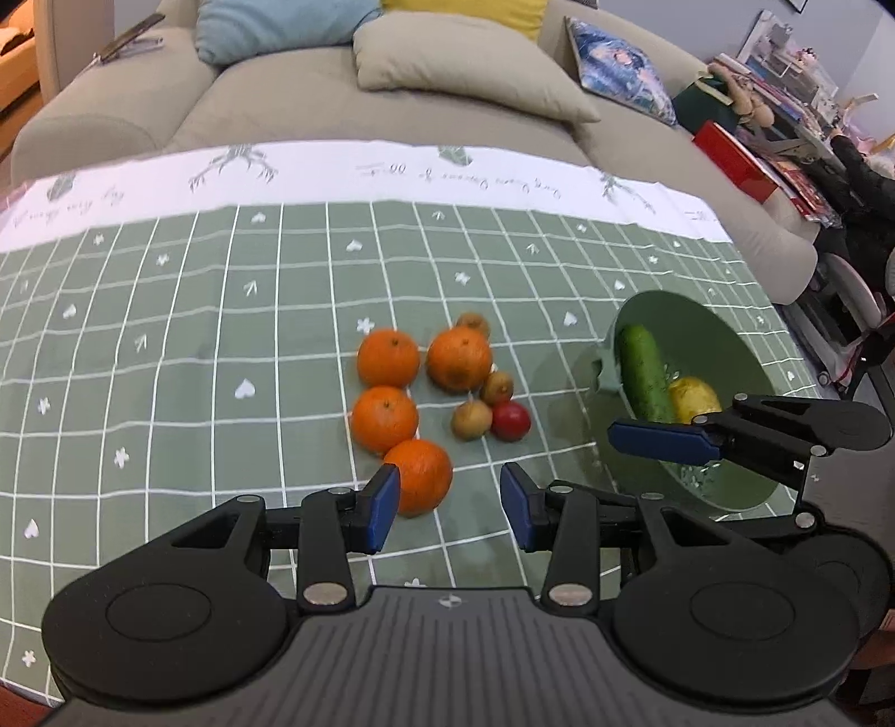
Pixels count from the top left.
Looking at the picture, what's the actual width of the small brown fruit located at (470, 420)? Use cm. 2.9 centimetres.
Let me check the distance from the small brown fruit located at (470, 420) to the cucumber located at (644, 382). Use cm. 13.9 centimetres.
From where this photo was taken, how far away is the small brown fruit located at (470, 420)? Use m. 0.283 metres.
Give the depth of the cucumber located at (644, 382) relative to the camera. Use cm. 29.8 centimetres.
